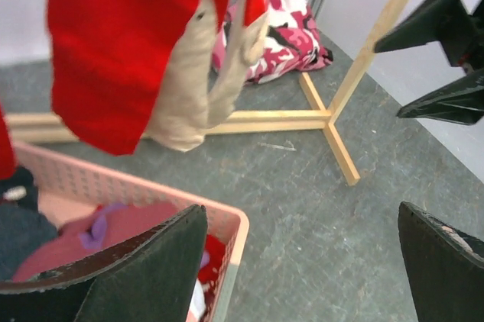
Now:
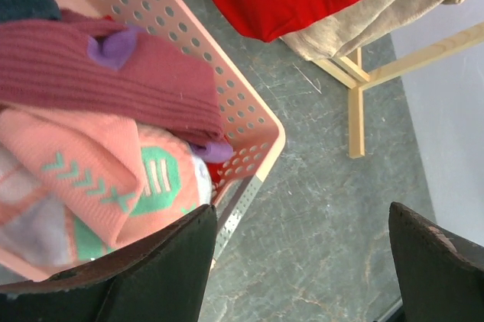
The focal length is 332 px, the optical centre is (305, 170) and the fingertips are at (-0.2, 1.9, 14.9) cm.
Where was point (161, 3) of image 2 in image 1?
[115, 182]
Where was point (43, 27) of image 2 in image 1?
[48, 248]
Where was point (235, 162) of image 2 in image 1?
[224, 257]
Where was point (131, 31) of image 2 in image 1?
[102, 216]
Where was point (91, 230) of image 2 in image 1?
out of view
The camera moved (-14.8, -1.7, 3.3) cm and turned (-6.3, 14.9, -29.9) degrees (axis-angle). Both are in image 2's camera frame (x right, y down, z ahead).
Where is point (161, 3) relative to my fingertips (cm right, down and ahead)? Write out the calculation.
In image 1: (115, 182)
Lens distortion: small
Corrected for the turn = (115, 182) rotated by (6.3, -14.9, 29.9) degrees = (11, 0)
Parallax in x = 11 - 161 = -150 px
Pixels from centre = 11 - 305 = -294 px
Depth = (focal length × move right - pixels from centre × move ahead) / parallax = (332 × (-14.8) - (-294) × 3.3) / (-150) = (-4913.6 - (-970.2)) / (-150) = -3943.4 / (-150) = 26.3 cm
Right of the camera ≈ -11.6 cm
Down from the camera ≈ -13.4 cm
From the fingertips = (right, down, depth) - fingertips = (-11.6, -13.4, 26.3) - (-0.2, 1.9, 14.9) = (-11.4, -15.3, 11.4) cm
Between the fingers? no
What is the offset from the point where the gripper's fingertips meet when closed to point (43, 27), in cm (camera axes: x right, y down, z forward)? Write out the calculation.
In image 1: (48, 248)
Lens distortion: small
Corrected for the turn = (48, 248) rotated by (6.3, -14.9, 29.9) degrees = (-125, 23)
Parallax in x = -125 - 43 = -168 px
Pixels from centre = -125 - 305 = -430 px
Depth = (focal length × move right - pixels from centre × move ahead) / parallax = (332 × (-14.8) - (-430) × 3.3) / (-168) = (-4913.6 - (-1419)) / (-168) = -3494.6 / (-168) = 20.8 cm
Right of the camera ≈ -16.6 cm
Down from the camera ≈ -9.1 cm
From the fingertips = (right, down, depth) - fingertips = (-16.6, -9.1, 20.8) - (-0.2, 1.9, 14.9) = (-16.4, -11.0, 5.9) cm
Between the fingers? no
